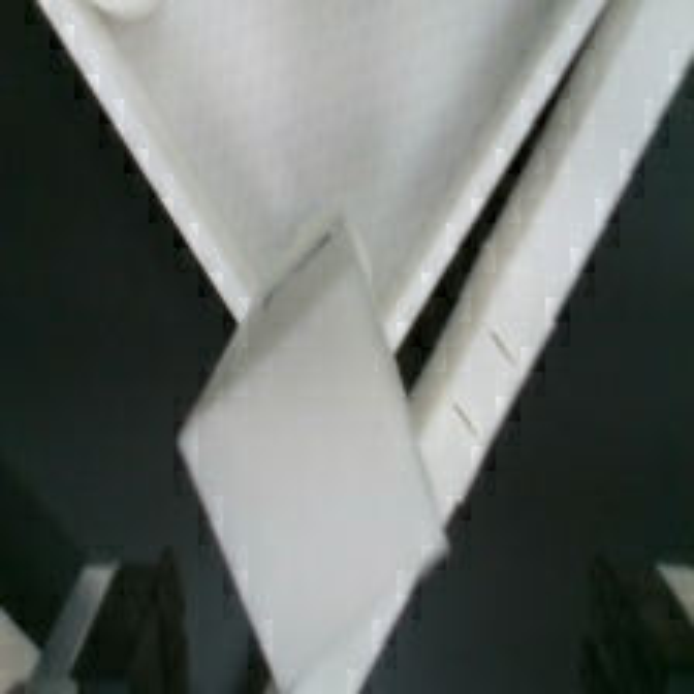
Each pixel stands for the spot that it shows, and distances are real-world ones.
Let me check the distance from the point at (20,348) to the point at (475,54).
0.195 metres
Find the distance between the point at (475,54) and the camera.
0.189 metres
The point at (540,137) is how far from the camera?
0.195 metres
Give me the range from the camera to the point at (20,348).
0.202 metres
